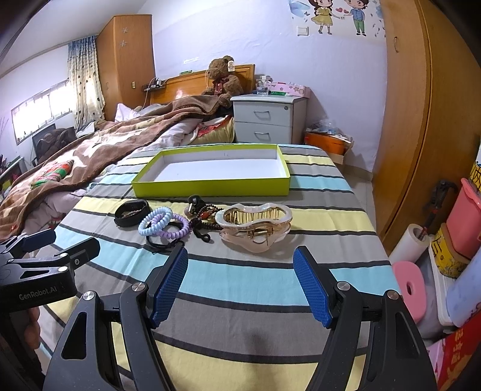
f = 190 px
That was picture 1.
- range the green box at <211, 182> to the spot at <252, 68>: 139.9 centimetres
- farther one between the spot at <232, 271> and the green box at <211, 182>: the green box at <211, 182>
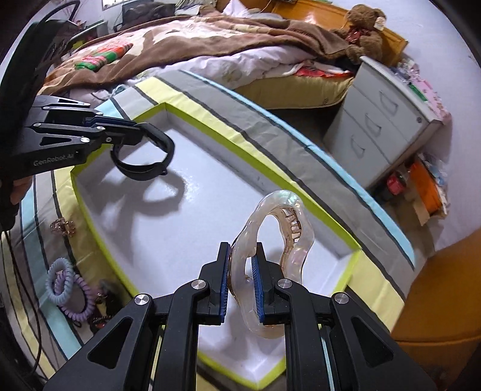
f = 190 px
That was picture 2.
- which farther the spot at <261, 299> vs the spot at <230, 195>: the spot at <230, 195>
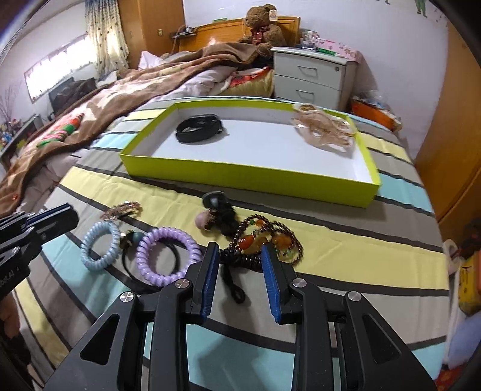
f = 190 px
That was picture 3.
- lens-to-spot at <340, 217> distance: 15.1 centimetres
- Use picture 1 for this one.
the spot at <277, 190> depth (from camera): 28.9 centimetres
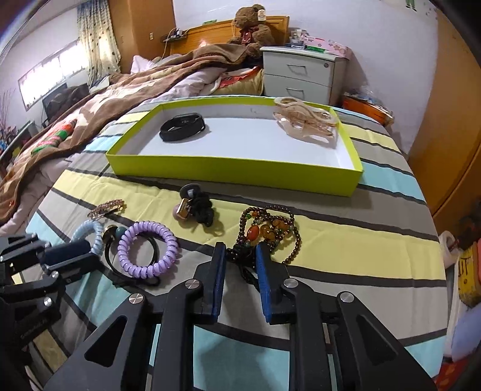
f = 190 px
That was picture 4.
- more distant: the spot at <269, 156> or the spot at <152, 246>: the spot at <269, 156>
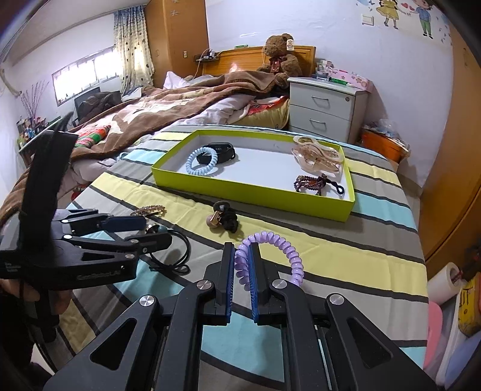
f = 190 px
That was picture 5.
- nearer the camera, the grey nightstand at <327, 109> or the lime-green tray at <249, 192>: the lime-green tray
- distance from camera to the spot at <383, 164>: 29.1 centimetres
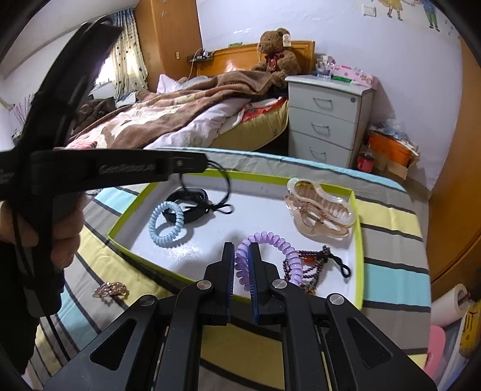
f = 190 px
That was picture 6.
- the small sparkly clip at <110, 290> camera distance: 16.3 centimetres
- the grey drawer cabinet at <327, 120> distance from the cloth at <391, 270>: 82.3 centimetres
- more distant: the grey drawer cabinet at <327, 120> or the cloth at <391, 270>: the grey drawer cabinet
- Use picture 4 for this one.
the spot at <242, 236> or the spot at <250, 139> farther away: the spot at <250, 139>
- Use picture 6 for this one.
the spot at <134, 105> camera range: 144.5 centimetres
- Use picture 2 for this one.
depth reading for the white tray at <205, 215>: 17.2 centimetres
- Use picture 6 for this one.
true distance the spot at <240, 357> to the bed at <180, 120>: 86.3 centimetres
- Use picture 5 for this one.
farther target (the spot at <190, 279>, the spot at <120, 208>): the spot at <120, 208>
